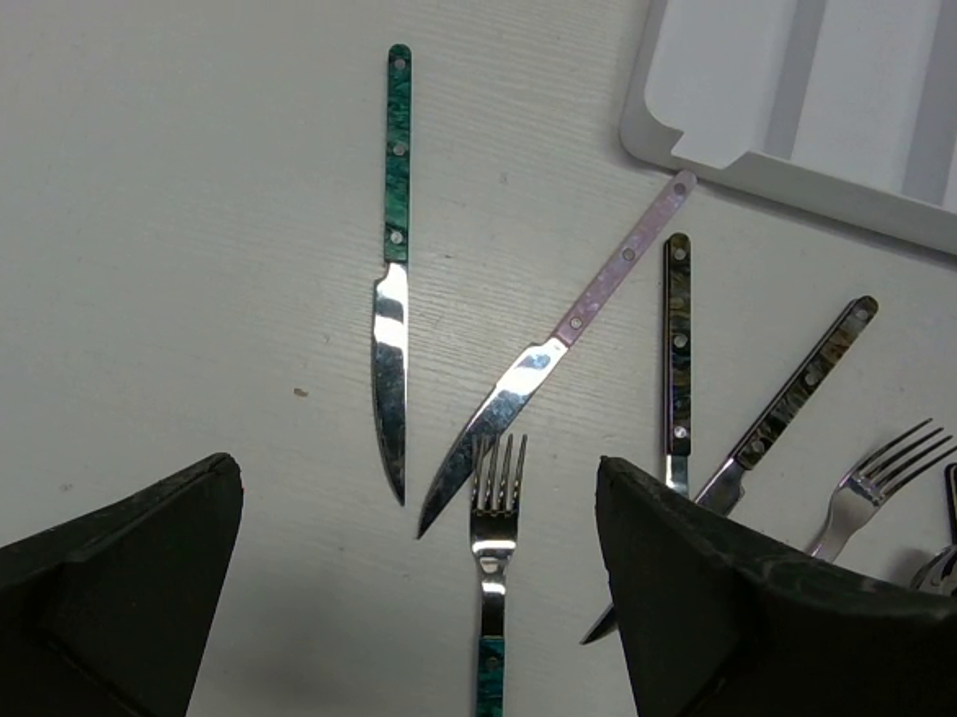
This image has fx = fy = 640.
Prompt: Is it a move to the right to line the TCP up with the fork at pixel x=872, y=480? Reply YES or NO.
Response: YES

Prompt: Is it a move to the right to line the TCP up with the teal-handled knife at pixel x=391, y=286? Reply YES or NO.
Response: NO

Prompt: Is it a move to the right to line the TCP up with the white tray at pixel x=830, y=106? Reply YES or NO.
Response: YES

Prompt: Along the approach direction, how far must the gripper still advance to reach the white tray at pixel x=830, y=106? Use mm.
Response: 262 millimeters

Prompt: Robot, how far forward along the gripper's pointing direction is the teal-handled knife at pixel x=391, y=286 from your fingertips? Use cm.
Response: 17 centimeters

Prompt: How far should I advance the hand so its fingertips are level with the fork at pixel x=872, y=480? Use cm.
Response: 10 centimeters

